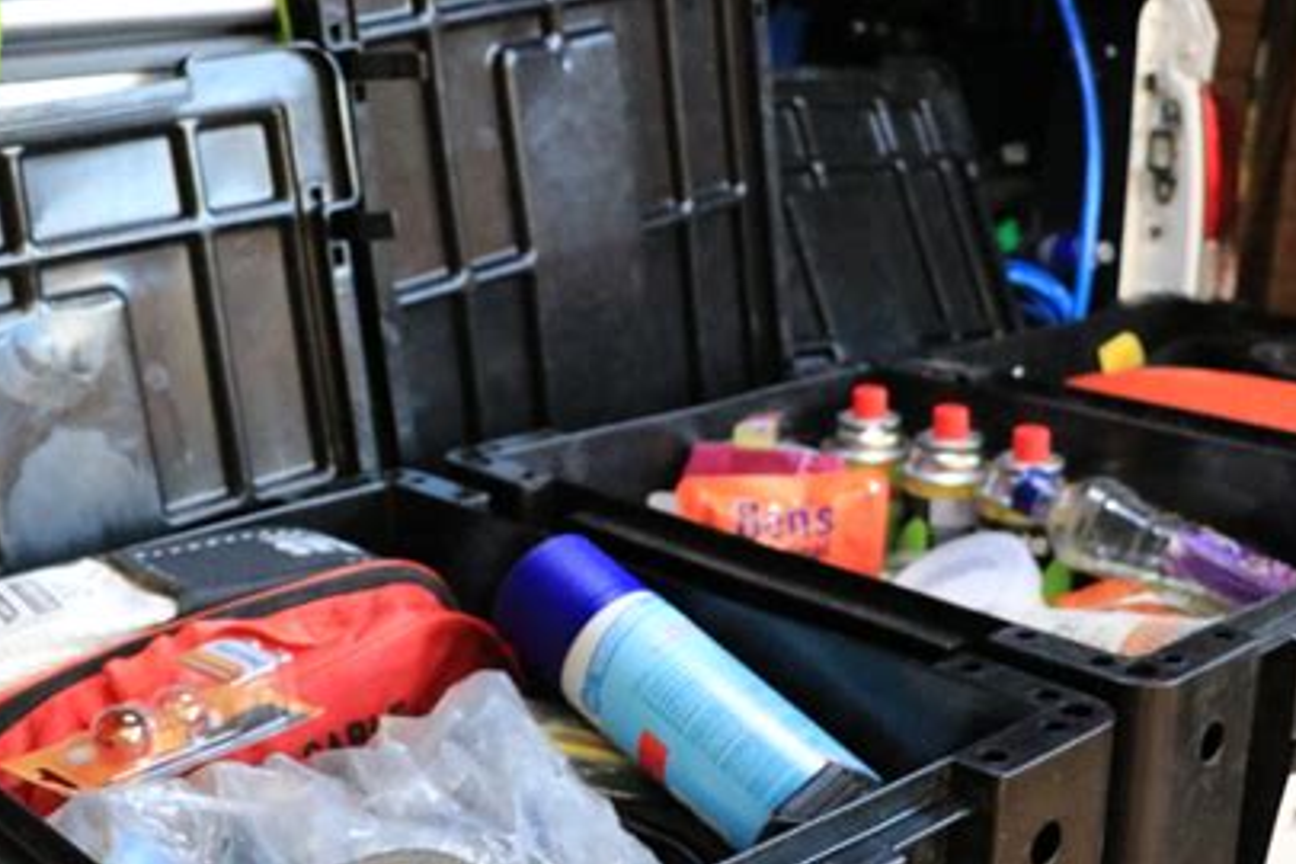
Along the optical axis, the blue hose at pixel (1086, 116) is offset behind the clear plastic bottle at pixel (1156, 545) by 0.64 m.
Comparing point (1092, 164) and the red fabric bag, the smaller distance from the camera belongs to the red fabric bag.
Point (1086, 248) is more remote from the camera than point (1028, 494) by 0.62 m.
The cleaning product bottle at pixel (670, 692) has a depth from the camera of 1.16 m.
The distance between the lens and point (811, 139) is 1.94 m.
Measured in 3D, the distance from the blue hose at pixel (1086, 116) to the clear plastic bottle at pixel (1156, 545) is 0.73 m.
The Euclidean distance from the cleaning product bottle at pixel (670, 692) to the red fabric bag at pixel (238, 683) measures 0.19 m.
